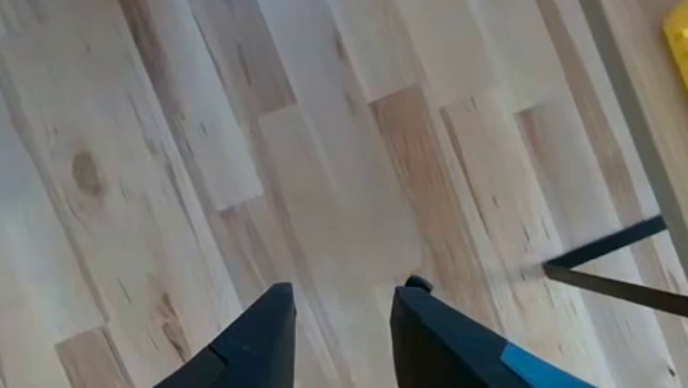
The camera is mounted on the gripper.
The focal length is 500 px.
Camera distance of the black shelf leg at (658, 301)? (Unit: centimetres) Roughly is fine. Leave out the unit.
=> 24
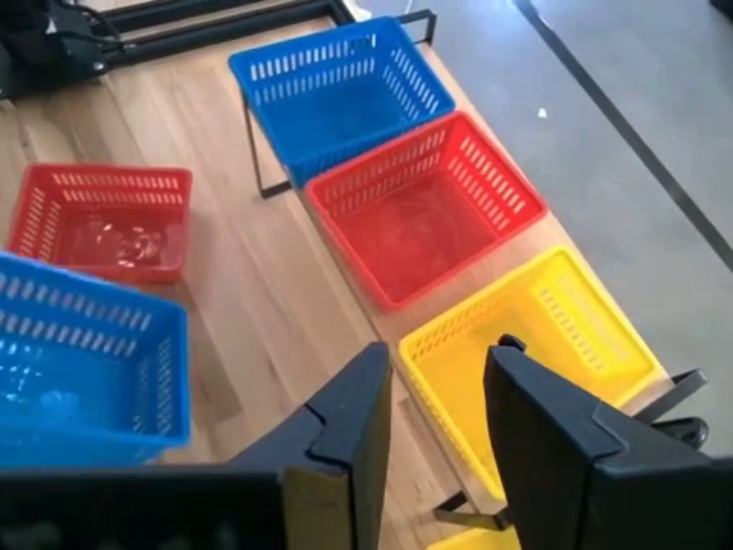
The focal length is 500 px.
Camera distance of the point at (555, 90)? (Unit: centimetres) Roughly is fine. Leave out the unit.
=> 189
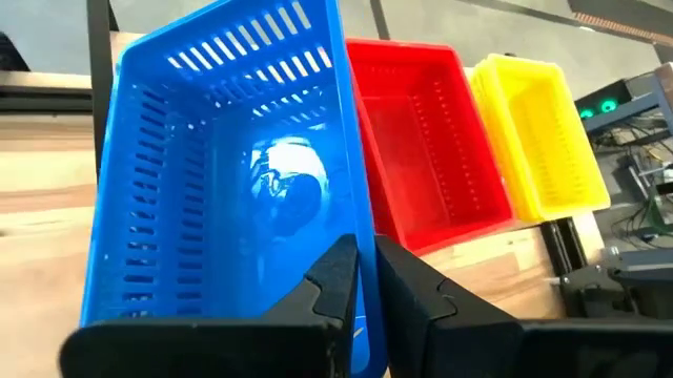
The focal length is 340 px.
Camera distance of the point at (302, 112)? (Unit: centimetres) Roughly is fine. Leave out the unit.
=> 21
